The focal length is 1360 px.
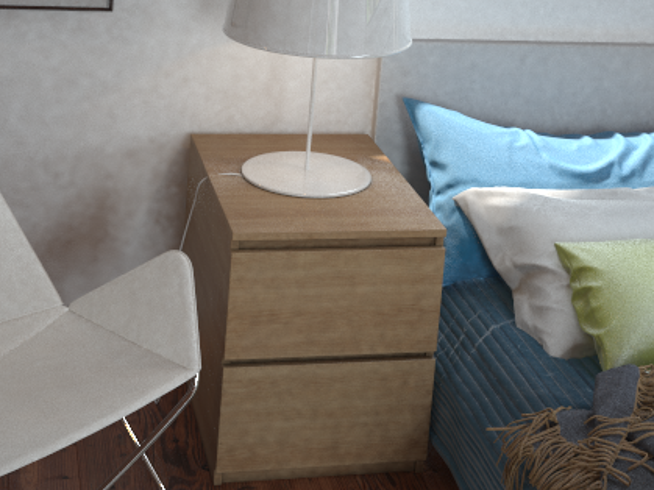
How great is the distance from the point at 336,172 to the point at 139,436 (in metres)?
0.67

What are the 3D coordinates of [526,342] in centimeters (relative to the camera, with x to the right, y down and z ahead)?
(40, 18, 284)

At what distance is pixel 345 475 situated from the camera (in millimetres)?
2936

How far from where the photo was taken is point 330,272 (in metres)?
2.74

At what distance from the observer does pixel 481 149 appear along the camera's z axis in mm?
3117

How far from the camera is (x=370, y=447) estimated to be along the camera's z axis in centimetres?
290

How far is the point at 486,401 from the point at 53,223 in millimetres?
1104

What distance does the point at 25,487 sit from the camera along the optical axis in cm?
281

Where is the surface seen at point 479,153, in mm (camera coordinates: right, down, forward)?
(343, -201, 3112)

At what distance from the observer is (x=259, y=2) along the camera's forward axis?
2.72 meters

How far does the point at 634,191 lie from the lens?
3.01m

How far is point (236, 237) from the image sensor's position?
2670 millimetres

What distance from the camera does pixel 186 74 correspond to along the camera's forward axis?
318cm

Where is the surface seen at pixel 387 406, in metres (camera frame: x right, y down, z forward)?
(0.12, 0.30, 2.87)

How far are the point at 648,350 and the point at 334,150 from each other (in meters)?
0.86

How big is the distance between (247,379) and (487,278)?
0.63m

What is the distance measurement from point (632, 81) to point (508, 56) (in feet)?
1.13
